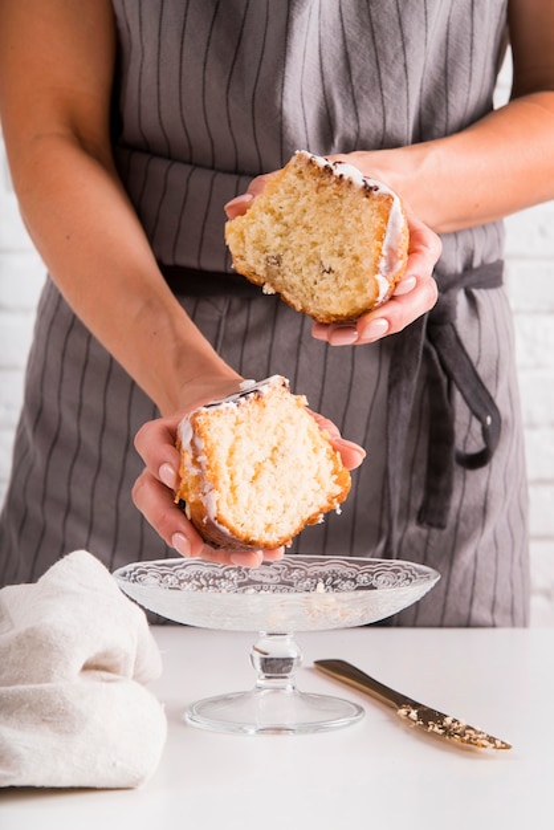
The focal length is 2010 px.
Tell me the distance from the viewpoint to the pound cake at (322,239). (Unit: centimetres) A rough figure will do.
I'd say 136 centimetres.

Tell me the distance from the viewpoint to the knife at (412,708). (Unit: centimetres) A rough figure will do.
I'd say 137 centimetres.

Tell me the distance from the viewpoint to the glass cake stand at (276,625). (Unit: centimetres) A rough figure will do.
I'd say 137 centimetres.

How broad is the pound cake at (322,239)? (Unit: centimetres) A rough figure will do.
Roughly 12 centimetres.

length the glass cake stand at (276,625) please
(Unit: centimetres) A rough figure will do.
About 21 centimetres, I think.

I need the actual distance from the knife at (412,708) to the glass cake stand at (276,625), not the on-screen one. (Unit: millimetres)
roughly 110 millimetres

